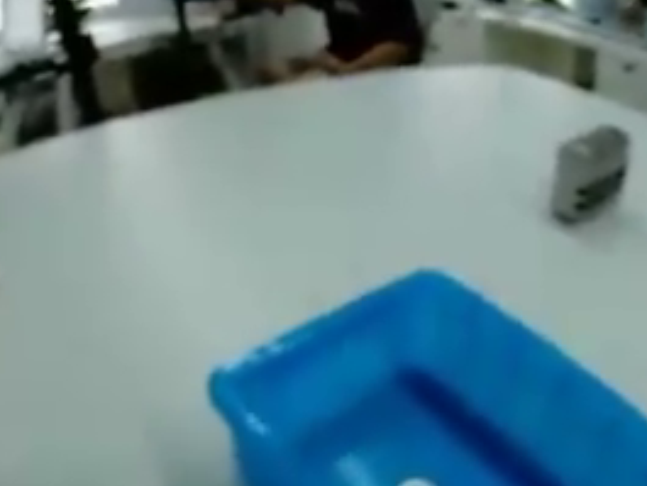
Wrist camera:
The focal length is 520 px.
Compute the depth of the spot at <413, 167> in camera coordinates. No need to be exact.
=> 50 centimeters or so.
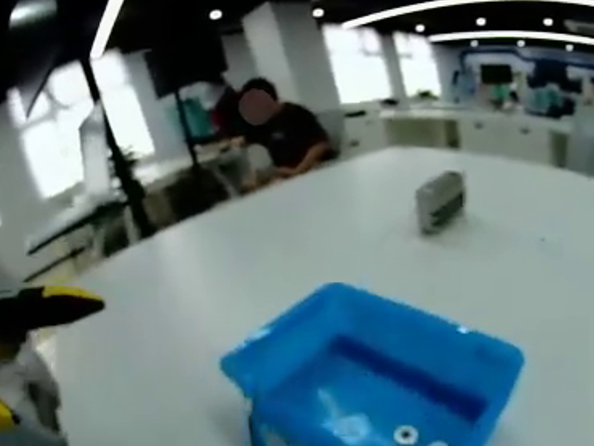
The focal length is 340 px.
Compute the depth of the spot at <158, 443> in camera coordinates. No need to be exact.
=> 20 centimeters or so.
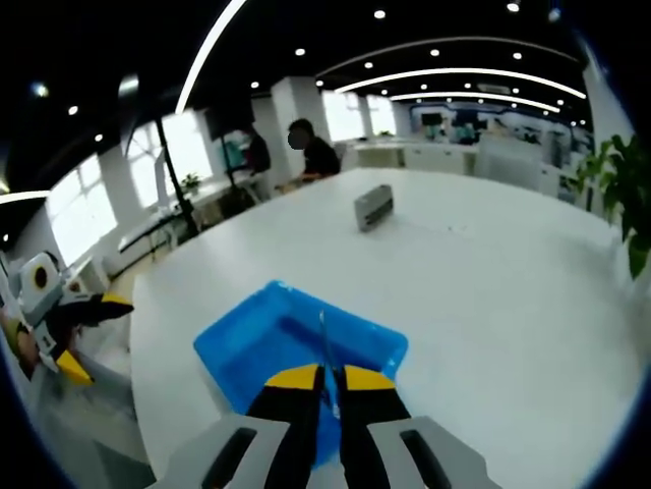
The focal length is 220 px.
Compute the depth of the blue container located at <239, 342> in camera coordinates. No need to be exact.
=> 22 centimeters or so.
